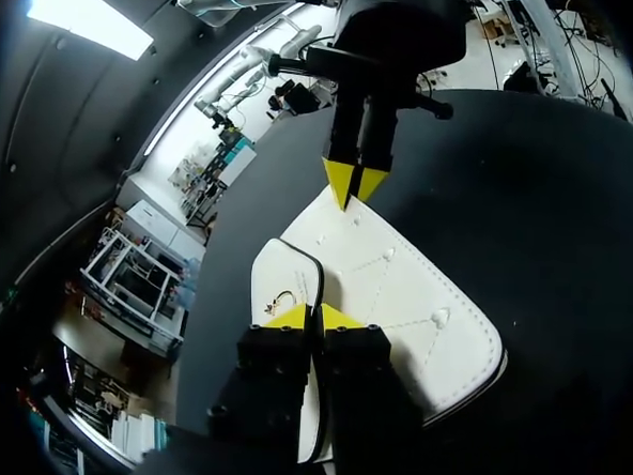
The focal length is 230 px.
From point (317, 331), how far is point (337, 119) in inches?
5.31

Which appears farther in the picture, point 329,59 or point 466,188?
point 466,188

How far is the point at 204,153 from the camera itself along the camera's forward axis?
4635 millimetres

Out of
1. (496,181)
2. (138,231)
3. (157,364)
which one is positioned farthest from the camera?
(138,231)

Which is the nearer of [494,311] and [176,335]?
[494,311]

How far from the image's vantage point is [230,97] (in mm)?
1967

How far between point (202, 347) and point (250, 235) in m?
0.254

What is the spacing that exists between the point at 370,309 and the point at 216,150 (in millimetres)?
5494

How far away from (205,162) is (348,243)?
5.577m

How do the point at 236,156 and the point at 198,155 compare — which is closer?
the point at 236,156

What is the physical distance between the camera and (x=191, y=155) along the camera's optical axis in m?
4.568

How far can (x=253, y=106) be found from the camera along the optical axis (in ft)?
14.602

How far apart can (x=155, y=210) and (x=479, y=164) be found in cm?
547.6

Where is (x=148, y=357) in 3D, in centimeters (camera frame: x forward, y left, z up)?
(250.4, 269.6, -198.8)

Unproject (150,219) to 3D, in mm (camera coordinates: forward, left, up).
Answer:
(3730, 3413, 325)

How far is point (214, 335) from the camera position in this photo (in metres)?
0.328

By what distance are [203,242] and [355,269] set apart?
214.07 inches

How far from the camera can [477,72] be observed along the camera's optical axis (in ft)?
4.624

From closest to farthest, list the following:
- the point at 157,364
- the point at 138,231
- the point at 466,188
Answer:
the point at 466,188, the point at 157,364, the point at 138,231

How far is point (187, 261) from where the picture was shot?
362.0cm

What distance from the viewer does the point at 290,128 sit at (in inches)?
43.33

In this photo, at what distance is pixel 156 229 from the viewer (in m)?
3.729

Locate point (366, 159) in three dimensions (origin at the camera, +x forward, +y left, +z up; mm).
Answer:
(158, -37, 57)
